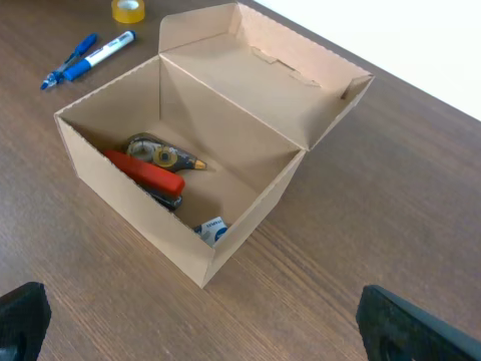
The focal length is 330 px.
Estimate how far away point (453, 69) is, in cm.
49.3
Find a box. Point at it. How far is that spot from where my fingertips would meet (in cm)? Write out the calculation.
Where the fingertips would meet: at (203, 298), depth ≈ 9.5 cm
Box: at (242, 93), depth ≈ 34.0 cm
Forward = object depth - fingertip depth = 34.0 - 9.5 = 24.5 cm
Right of the fingertips ≈ 3.9 cm
Down from the fingertips ≈ -12.4 cm
Total distance = sqrt(forward^2 + right^2 + down^2) = sqrt(24.5^2 + 3.9^2 + (-12.4)^2) = 27.7 cm
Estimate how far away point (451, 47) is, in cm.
47.9
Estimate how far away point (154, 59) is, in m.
0.35
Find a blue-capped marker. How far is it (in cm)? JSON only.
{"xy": [114, 45], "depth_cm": 49.6}
